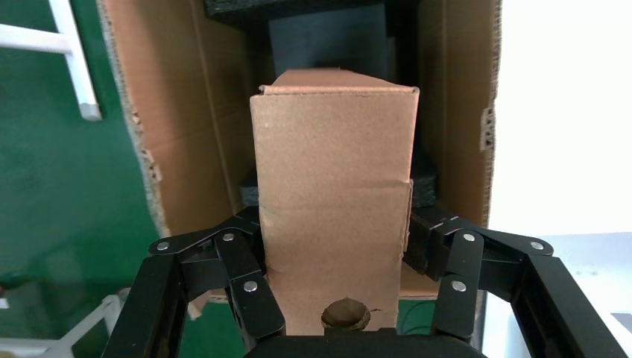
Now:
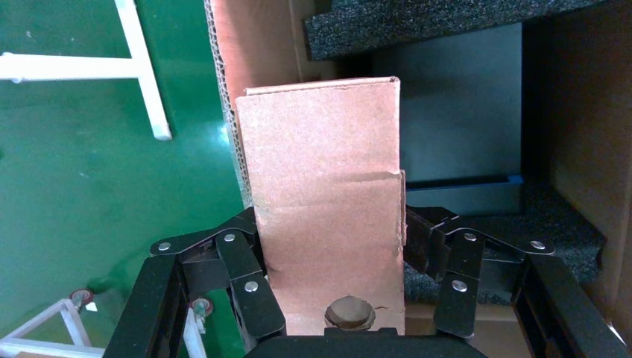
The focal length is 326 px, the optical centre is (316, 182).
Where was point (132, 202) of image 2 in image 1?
[57, 188]
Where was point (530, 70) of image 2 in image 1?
[406, 49]
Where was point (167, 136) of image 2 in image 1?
[96, 116]
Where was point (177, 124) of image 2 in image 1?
[107, 104]
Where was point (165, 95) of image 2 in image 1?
[96, 75]
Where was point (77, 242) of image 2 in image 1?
out of view
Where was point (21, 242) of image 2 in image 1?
out of view
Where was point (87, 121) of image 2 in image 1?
[5, 99]
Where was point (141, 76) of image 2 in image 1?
[69, 52]
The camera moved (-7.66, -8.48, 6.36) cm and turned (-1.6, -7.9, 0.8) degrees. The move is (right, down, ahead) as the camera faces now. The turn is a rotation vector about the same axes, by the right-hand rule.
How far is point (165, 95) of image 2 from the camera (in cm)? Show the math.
In image 1: (96, 75)
Lens distortion: small
Corrected for the turn = (96, 75) rotated by (1.6, 7.9, -0.8) degrees = (153, 76)
Shift in y = 76 - 95 = -19 px
Pixels from centre = 76 - 182 = -106 px
Depth = (focal length * move down - pixels from centre * move ahead) / shift = (326 * (-8.48) - (-106) * 6.36) / (-19) = (-2764.48 - (-674.16)) / (-19) = -2090.32 / (-19) = 110.0 cm
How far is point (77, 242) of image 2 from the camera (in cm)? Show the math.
In image 1: out of view, so can't triangulate
Depth by eye ~ 153.6 cm
